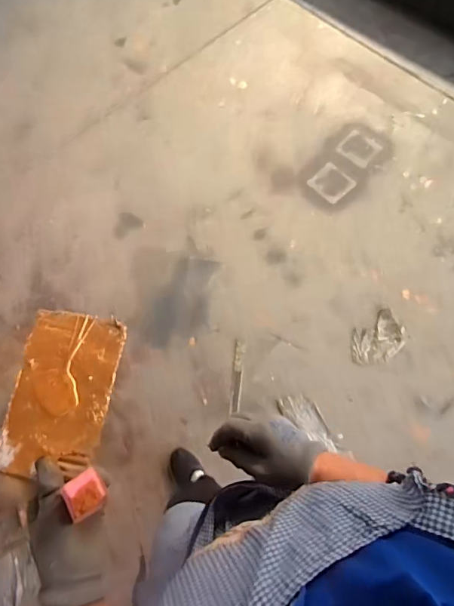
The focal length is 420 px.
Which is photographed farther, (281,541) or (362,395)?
(362,395)

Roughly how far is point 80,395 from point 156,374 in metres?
1.111

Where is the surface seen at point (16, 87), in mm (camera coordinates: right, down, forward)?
(-1090, -1115, 2071)

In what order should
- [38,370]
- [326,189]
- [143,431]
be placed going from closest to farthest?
[38,370] → [143,431] → [326,189]

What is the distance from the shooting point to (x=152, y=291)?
165.3cm

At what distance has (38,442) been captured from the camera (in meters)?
0.450

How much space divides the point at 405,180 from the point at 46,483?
1914 mm

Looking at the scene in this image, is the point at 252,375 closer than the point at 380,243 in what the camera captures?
Yes

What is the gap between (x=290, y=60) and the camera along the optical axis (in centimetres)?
217.1

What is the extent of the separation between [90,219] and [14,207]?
364 mm

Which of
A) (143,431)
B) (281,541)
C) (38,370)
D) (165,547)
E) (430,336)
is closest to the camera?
(281,541)

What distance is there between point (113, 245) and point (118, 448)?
78.6 centimetres

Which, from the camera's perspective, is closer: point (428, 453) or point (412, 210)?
point (428, 453)

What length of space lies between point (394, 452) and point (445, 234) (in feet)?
2.981

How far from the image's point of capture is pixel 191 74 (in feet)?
7.117

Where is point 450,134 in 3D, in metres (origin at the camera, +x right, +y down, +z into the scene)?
(1.062, -0.804, 2.045)

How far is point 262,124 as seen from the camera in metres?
1.989

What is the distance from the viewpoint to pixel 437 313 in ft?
5.631

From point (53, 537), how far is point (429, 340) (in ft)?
5.200

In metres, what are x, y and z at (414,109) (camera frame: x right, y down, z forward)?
(0.968, -1.002, 2.201)

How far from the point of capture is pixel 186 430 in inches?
58.90

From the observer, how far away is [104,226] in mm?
1771

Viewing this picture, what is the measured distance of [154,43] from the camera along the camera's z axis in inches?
87.61
